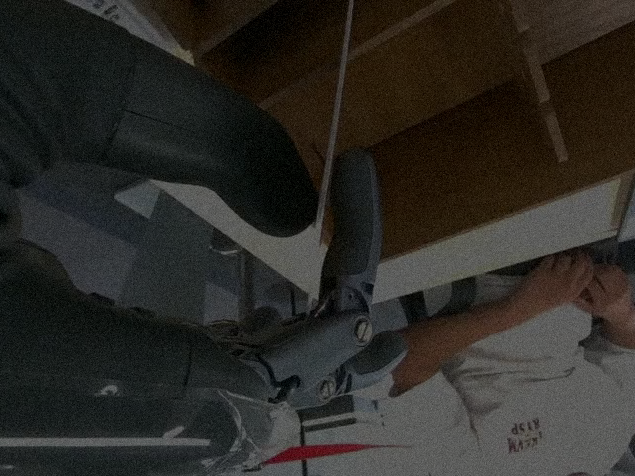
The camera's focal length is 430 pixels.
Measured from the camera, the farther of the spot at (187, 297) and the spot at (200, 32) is the spot at (187, 297).
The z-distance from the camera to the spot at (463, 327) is 782 millimeters.
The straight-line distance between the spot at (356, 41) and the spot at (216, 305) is 2482 millimeters.
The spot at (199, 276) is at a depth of 1430 millimeters.
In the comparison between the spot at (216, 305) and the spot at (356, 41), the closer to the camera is the spot at (356, 41).
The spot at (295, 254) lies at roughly 466 millimeters from the camera.
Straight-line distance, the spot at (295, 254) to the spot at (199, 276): 1038 millimeters.
